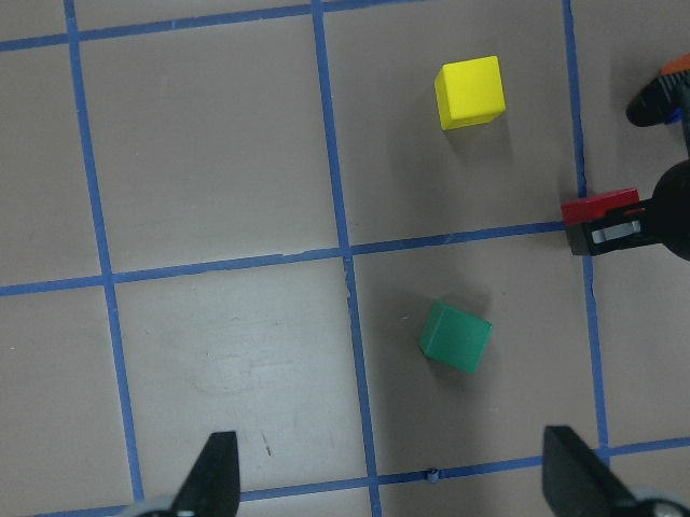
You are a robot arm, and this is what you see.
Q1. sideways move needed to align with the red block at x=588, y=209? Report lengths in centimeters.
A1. 19.8 cm to the right

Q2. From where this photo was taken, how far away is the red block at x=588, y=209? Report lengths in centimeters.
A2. 44.4 cm

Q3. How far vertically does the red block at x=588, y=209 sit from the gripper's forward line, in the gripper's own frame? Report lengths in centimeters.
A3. 7.0 cm up

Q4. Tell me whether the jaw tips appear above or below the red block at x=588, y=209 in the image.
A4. below

